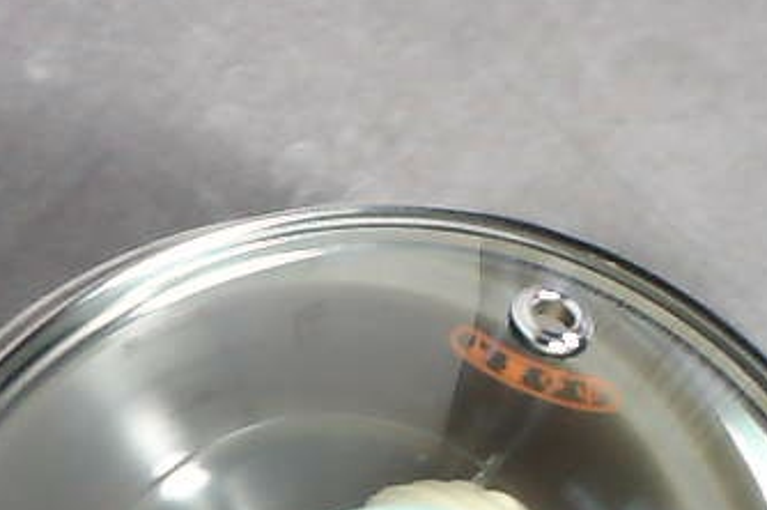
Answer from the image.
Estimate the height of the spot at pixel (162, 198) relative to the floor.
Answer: 0.0 cm
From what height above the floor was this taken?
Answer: 31.1 cm
